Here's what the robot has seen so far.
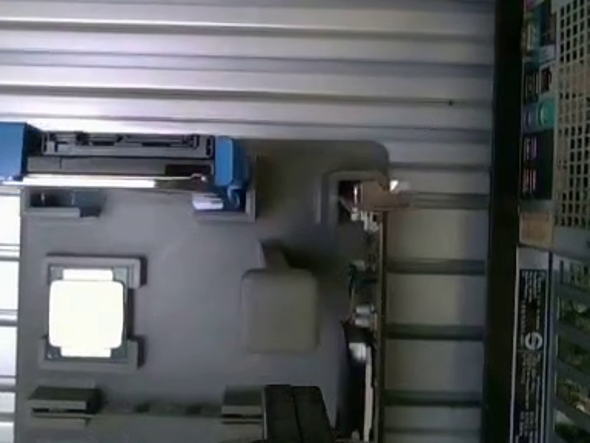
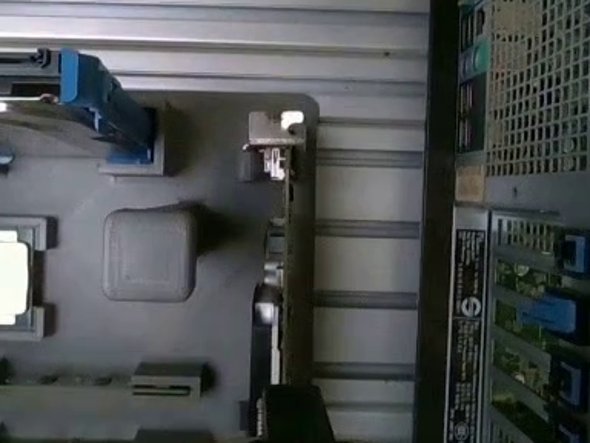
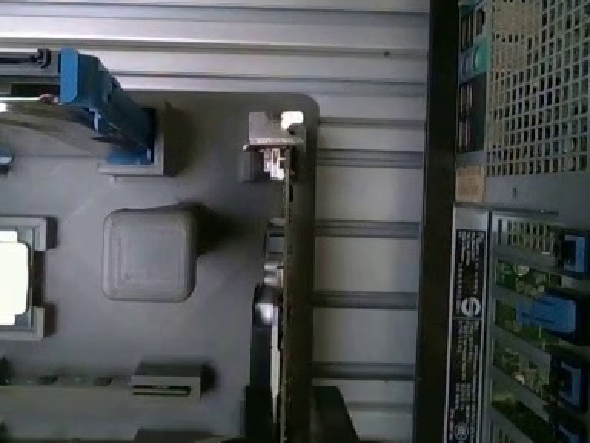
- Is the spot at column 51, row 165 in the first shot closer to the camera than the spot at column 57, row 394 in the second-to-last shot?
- yep
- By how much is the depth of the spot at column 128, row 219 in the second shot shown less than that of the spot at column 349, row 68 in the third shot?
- 148 millimeters
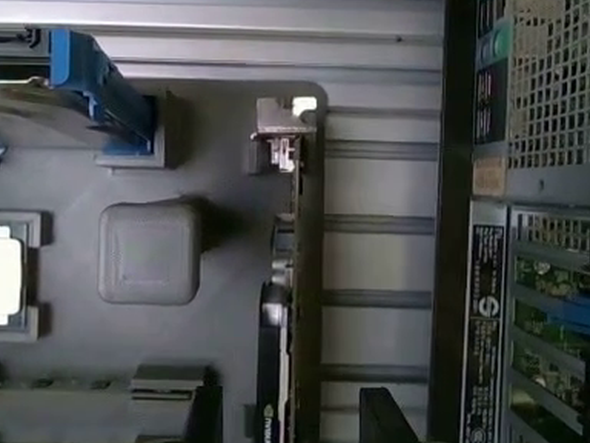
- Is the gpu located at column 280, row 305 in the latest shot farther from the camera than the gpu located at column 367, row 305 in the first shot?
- nope
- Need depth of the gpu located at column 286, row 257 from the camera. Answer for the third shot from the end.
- 258 millimeters
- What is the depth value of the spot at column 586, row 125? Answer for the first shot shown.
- 288 millimeters
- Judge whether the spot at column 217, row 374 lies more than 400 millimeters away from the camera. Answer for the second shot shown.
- nope
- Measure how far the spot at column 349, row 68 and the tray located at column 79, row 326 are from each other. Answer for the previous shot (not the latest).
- 205 millimeters
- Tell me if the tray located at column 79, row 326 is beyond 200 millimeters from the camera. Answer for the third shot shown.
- yep
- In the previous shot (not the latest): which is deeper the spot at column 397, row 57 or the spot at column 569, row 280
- the spot at column 397, row 57
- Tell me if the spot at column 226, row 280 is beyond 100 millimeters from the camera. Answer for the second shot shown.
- yep
